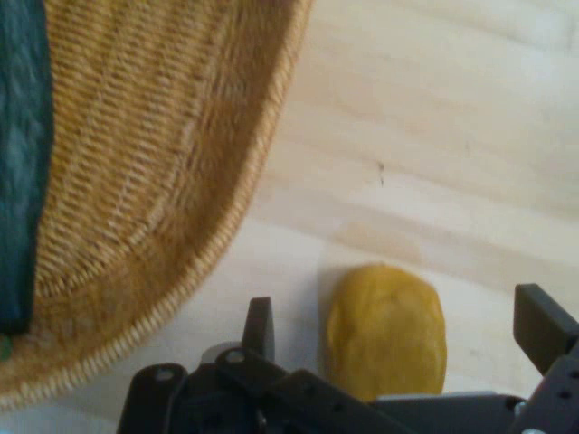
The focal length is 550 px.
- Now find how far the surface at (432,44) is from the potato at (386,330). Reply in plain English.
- ~0.167 meters
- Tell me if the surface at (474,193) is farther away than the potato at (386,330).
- Yes.
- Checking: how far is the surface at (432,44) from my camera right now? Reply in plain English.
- Looks like 0.311 meters.
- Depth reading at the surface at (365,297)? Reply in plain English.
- 0.250 meters from the camera.
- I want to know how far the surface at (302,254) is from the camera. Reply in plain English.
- About 0.288 meters from the camera.
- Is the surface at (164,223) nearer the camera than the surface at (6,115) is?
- No.
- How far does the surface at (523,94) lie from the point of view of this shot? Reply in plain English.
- Estimated at 0.309 meters.
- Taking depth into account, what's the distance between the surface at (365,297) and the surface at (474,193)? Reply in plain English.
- About 0.095 meters, straight-line.
